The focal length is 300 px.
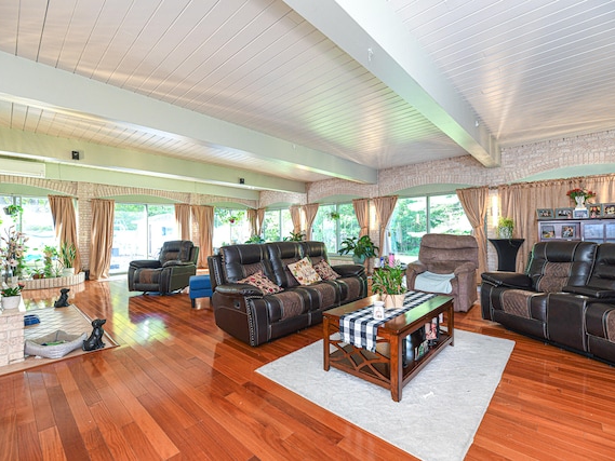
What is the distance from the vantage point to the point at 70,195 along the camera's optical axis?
24.7ft

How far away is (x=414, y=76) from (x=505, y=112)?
2.30 meters

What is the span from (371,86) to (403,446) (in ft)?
10.4

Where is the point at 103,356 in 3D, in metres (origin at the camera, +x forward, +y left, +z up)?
(2.98, 2.01, -1.25)

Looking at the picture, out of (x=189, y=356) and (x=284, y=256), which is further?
(x=284, y=256)

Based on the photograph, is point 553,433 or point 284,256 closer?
point 553,433

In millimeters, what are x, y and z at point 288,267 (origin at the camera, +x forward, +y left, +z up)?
(4166, 267, -516)

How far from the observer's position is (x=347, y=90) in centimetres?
327

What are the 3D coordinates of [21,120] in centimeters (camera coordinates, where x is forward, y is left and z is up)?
(416, 390, 150)

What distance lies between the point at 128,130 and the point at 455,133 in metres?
4.59

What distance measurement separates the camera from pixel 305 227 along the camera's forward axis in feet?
31.7

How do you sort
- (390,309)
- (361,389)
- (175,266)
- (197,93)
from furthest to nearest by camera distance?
(175,266) → (197,93) → (390,309) → (361,389)

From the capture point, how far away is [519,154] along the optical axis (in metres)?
5.50

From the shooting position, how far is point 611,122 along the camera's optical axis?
4.27 m

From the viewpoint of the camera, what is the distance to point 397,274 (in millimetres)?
2715

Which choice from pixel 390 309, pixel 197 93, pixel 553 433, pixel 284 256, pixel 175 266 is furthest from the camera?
pixel 175 266

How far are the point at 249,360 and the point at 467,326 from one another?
2633 millimetres

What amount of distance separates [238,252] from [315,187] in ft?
19.4

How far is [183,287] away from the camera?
588 centimetres

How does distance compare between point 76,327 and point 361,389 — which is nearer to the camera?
point 361,389

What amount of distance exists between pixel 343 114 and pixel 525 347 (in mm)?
3391

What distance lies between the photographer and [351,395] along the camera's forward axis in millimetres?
2155

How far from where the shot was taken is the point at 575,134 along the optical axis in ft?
15.8
